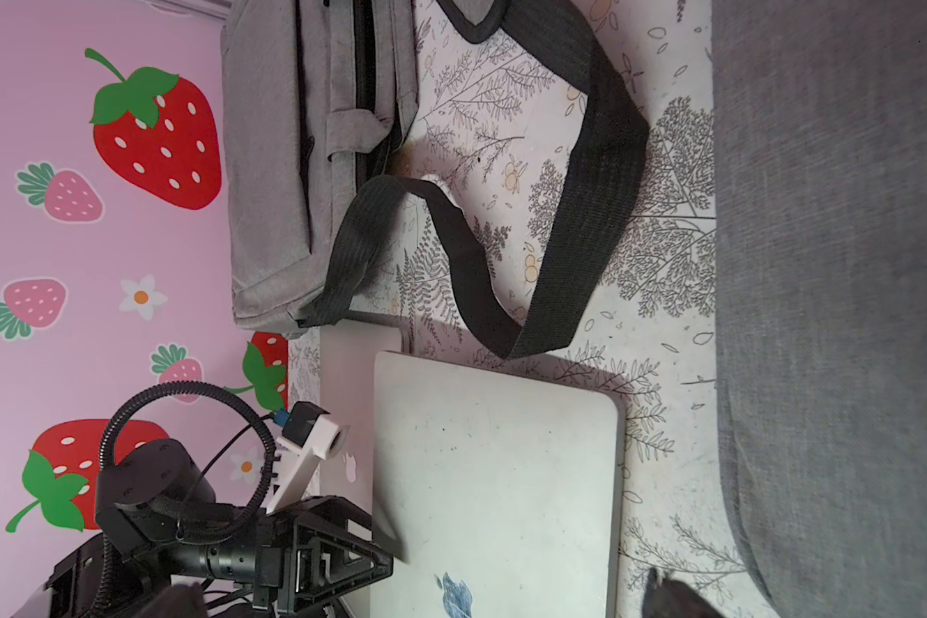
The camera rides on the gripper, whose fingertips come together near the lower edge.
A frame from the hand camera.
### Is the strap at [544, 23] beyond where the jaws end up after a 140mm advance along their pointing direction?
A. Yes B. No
A

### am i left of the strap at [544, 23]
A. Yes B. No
A

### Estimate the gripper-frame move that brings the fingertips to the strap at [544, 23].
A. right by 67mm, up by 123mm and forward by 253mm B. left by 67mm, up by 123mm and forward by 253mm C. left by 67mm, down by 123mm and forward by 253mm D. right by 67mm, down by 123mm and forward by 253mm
A

